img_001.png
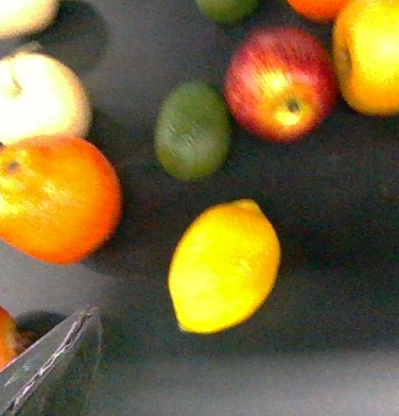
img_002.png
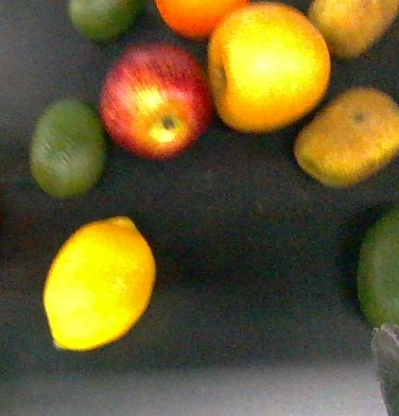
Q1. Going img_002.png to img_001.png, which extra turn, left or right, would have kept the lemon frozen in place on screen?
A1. Right.

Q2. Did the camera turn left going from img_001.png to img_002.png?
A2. No.

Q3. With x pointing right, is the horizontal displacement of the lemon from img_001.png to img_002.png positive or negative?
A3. Negative.

